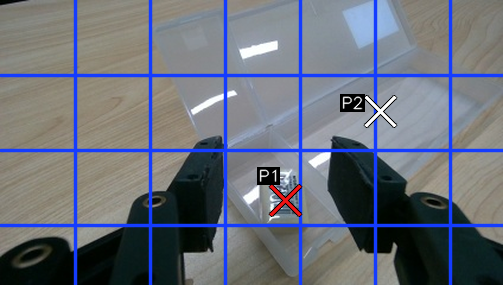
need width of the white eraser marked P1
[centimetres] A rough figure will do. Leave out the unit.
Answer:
2
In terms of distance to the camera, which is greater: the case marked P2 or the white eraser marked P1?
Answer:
case
